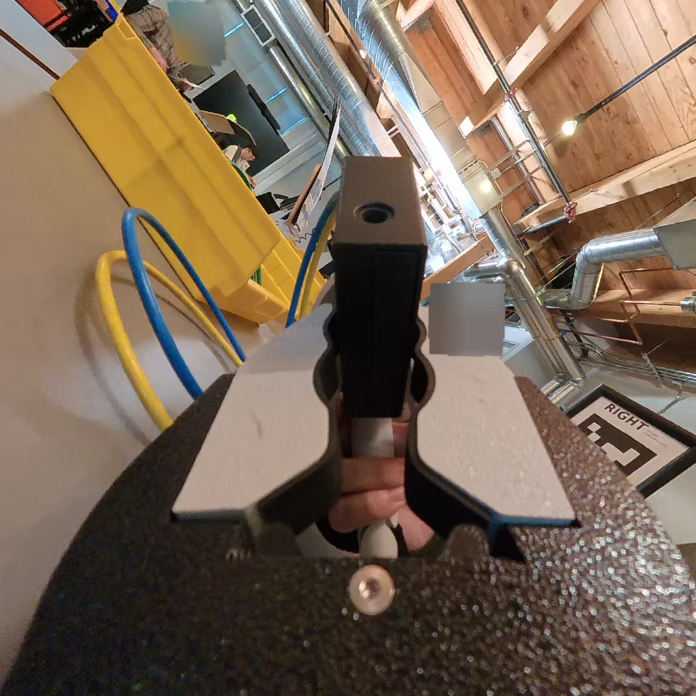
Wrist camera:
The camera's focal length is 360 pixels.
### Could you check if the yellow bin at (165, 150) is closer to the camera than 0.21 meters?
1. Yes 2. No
2

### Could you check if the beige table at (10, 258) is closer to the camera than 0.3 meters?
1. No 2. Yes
2

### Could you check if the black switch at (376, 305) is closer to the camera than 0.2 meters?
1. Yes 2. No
1

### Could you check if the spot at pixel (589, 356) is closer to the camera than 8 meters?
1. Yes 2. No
1

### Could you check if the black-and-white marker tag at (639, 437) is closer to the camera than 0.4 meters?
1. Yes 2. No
2

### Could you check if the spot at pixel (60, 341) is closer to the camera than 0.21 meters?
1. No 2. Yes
2

